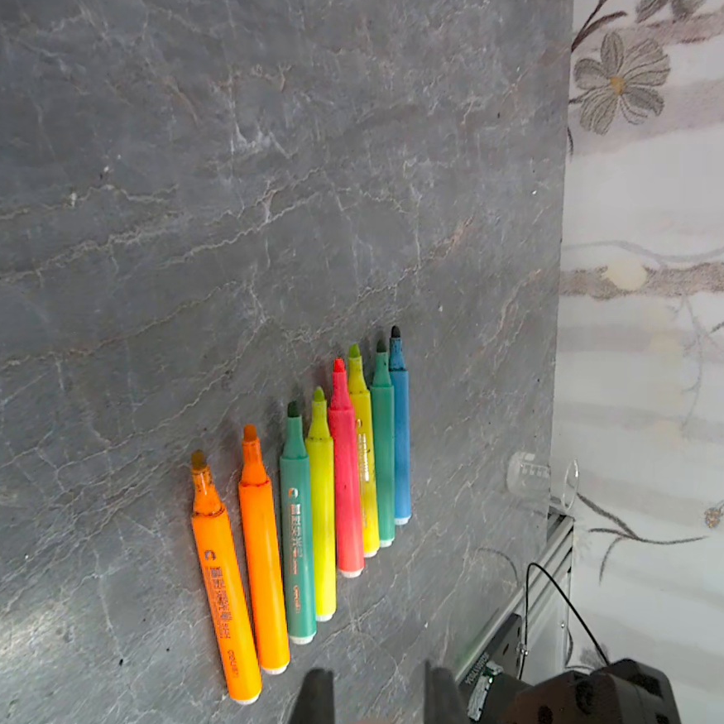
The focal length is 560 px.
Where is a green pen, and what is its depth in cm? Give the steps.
Pixel: (381, 390)
Endpoints: (379, 342), (391, 542)
Size in the image = √((391 - 379)² + (542 - 342)²) = 200 px
Real size ≈ 11.8 cm
Distance from the camera = focal length · real size / size in the image = 560 · 11.8 / 200 = 33.0 cm
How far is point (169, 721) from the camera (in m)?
0.24
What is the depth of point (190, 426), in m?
0.23
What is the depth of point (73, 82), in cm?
18.2
